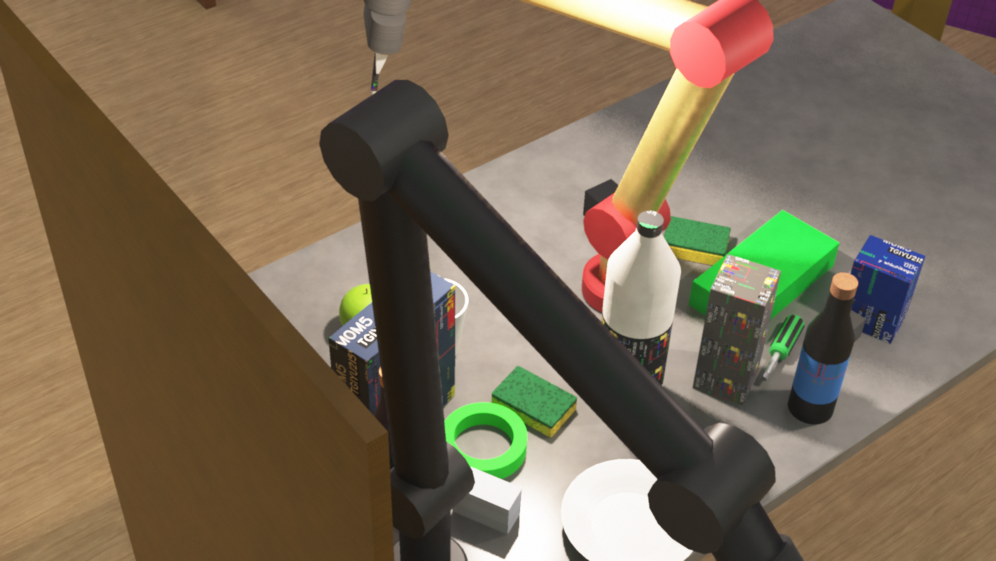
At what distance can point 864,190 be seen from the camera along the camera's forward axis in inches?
84.65

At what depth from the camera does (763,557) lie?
3.798ft

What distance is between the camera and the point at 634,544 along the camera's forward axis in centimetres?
166.5

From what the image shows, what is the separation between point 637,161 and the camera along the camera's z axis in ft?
5.78

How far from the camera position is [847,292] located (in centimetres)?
166.4

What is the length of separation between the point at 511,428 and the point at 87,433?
1503 millimetres

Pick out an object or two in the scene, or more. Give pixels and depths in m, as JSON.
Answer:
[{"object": "sponge", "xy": [697, 240], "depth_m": 2.017}, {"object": "screwdriver", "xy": [784, 342], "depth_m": 1.880}]

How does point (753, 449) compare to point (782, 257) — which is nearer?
point (753, 449)

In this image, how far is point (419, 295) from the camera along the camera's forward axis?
1288 mm

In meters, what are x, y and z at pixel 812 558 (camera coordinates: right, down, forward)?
(0.629, 0.555, 2.784)

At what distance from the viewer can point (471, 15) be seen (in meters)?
4.13

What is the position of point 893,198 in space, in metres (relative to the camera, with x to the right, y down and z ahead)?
(0.607, -0.125, 2.137)

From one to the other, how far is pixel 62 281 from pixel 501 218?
81.5 centimetres

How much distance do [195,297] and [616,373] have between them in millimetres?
413

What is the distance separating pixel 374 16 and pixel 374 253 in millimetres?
858

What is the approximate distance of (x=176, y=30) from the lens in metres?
4.04

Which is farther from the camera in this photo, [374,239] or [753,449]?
[374,239]

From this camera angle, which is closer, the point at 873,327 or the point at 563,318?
the point at 563,318
